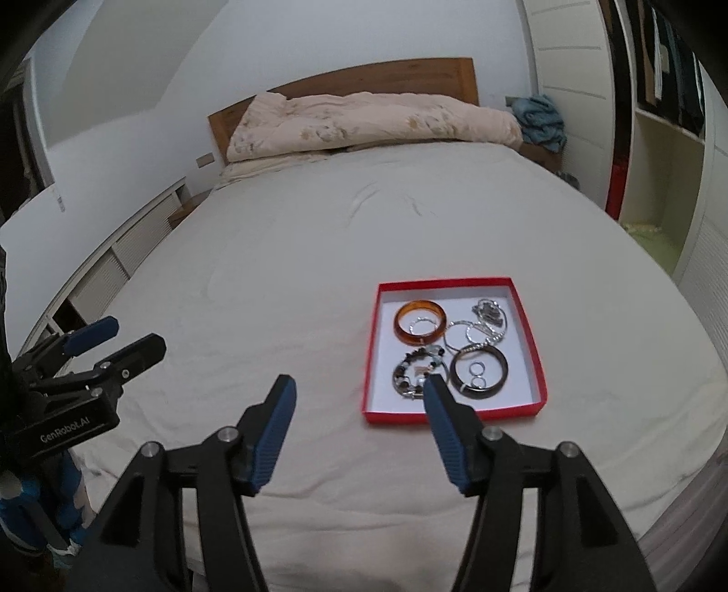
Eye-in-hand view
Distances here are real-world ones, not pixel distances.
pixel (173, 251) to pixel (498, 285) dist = 1085 millimetres
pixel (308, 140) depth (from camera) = 1284 millimetres
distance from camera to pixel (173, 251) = 898 millimetres
